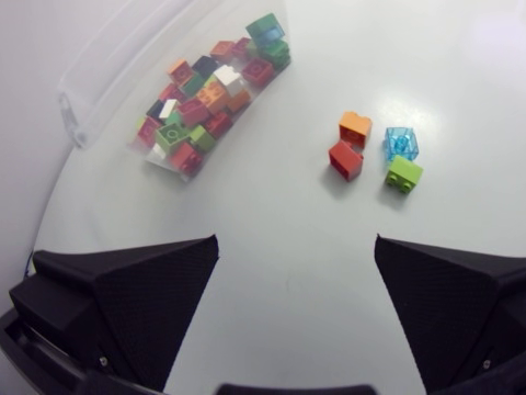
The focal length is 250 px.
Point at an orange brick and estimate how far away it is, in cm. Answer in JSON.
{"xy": [355, 125], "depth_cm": 24.9}
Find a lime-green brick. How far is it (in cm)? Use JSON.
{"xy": [404, 175], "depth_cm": 22.3}
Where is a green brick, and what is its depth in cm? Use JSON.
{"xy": [172, 133], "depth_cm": 23.2}
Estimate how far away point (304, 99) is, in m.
0.310
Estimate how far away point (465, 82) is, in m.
0.274
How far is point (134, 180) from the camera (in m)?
0.327
